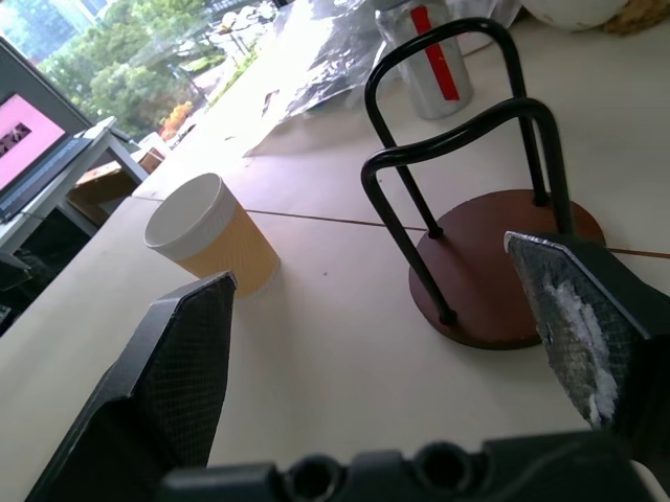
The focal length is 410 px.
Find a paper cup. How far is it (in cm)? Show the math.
Position in the image: (201, 229)
Endpoints: (181, 266), (248, 217)
Apparent span = √((248 − 181)² + (266 − 217)²) = 83 px
True span ≈ 6.1 cm
Distance = focal length × true span ÷ apparent span = 410 × 6.1 ÷ 83 = 30.1 cm
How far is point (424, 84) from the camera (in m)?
0.340
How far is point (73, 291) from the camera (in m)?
0.545
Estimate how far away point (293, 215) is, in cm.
38.2
